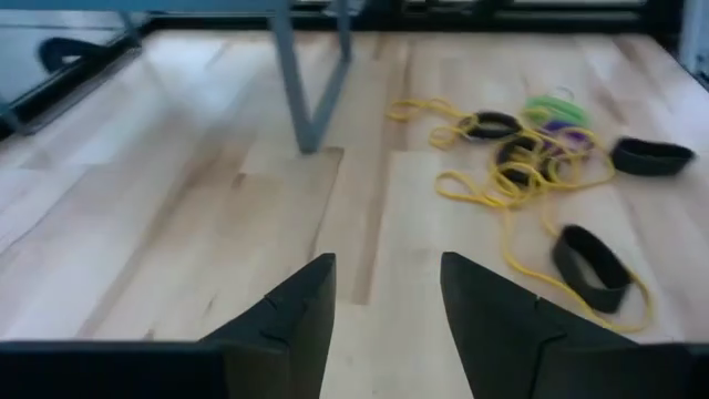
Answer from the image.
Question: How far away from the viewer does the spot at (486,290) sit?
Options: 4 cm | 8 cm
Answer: 8 cm

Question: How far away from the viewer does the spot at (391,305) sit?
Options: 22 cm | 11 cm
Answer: 22 cm

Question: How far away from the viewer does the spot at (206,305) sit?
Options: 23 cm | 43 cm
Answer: 23 cm

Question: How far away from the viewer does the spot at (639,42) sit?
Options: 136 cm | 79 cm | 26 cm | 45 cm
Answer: 45 cm

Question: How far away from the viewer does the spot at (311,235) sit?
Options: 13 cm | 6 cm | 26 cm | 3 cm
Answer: 26 cm

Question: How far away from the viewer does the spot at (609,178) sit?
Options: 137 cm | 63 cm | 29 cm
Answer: 29 cm

